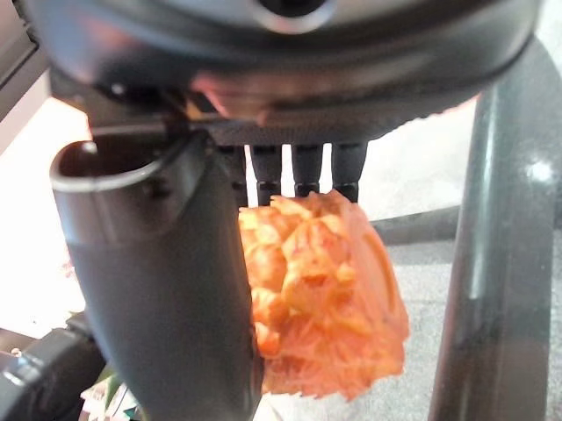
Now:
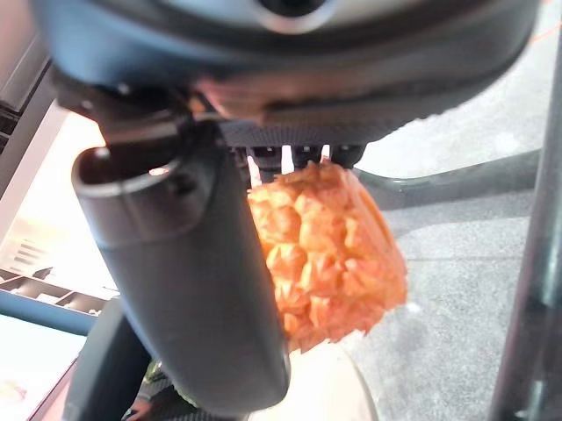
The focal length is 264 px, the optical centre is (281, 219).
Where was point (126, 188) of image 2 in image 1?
moved
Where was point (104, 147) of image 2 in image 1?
on the gripper
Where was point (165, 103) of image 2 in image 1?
on the gripper
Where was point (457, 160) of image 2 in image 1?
[403, 208]
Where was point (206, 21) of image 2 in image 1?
on the gripper
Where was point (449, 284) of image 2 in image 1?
hidden
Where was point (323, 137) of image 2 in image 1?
on the gripper
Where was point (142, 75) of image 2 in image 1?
on the gripper
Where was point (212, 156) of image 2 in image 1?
on the gripper
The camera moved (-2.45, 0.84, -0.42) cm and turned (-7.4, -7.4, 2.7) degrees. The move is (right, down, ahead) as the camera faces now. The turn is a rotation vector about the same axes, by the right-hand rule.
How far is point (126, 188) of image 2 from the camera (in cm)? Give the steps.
Match in image 1: it moved, so can't triangulate
Depth by eye ≈ 4.1 cm
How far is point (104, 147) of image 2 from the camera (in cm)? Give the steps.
Match in image 1: it moves with the camera, so can't triangulate
Depth by eye ≈ 4.8 cm
